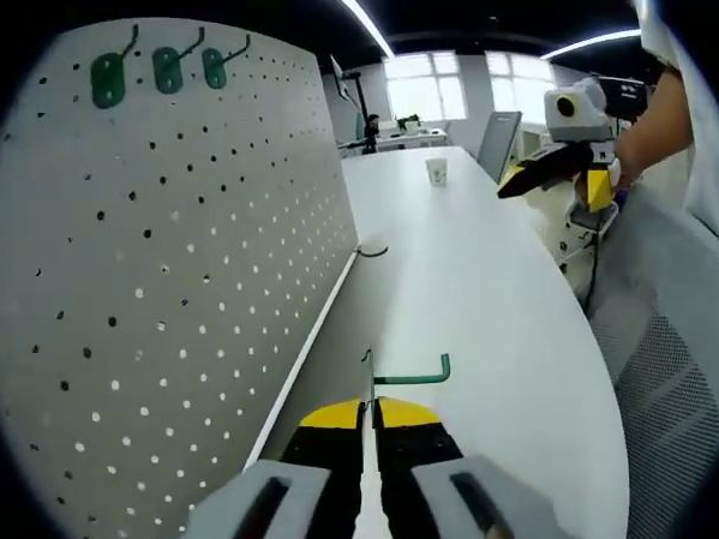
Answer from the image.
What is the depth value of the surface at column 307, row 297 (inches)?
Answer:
Roughly 11.9 inches from the viewpoint.
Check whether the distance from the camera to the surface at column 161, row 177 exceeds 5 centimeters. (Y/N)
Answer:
Y
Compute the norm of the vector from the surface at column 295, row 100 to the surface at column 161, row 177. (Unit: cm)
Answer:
It comes to 21.9 centimeters.
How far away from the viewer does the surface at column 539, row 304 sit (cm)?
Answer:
Estimated at 26.7 centimeters.
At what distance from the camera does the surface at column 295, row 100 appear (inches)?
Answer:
10.5 inches, roughly.
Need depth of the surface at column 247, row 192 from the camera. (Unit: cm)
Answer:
Looks like 20.3 centimeters.
